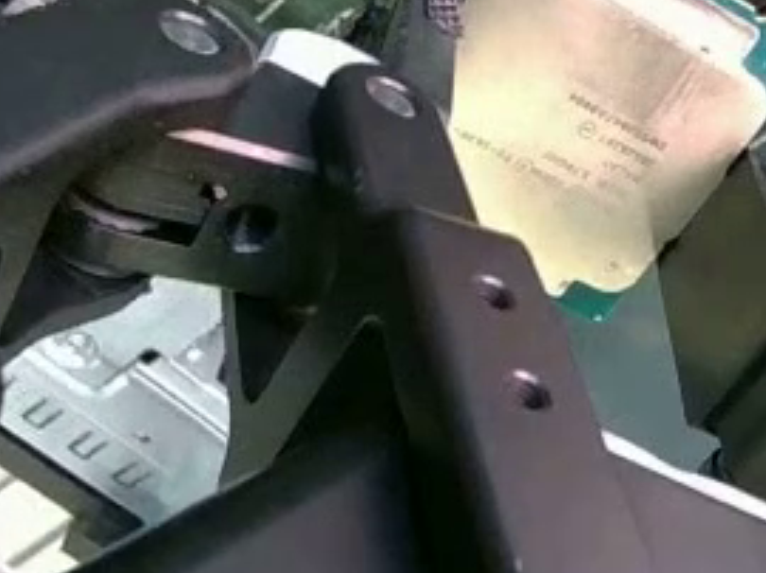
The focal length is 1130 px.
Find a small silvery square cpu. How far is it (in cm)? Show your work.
Location: (611, 109)
Opposite edges: (463, 25), (713, 187)
Size in the image = sqrt((713 - 463)^2 + (187 - 25)^2) = 298 px
Real size ≈ 4.2 cm
Distance from the camera = focal length * real size / size in the image = 1130 * 4.2 / 298 = 15.9 cm
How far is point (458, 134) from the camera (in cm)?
15.1
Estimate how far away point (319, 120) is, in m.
0.112
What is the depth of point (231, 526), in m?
0.069
